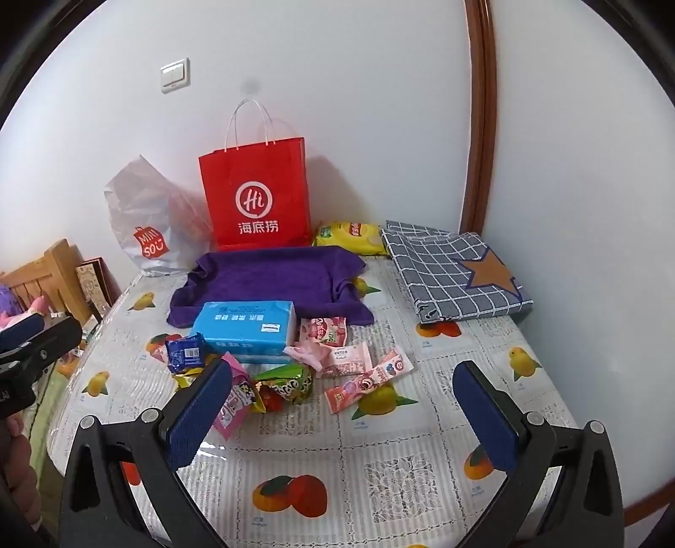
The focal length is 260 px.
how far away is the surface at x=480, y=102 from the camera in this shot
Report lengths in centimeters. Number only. 48.1
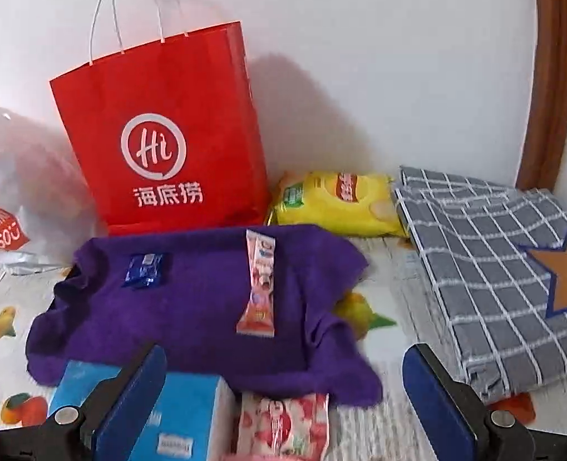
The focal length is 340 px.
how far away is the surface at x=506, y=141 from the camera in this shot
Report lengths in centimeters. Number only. 48.1
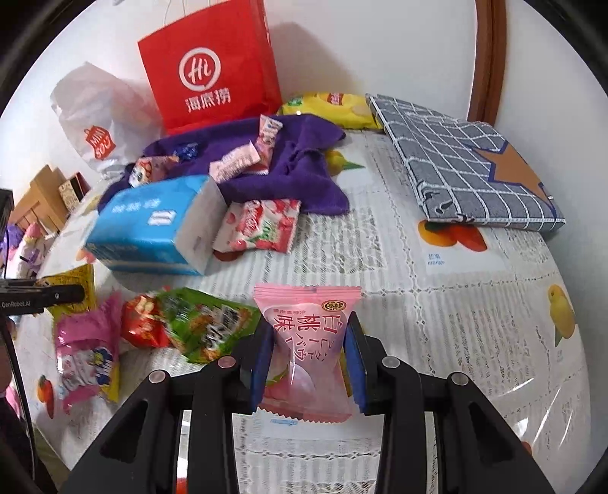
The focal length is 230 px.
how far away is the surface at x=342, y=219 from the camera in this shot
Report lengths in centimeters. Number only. 22.8
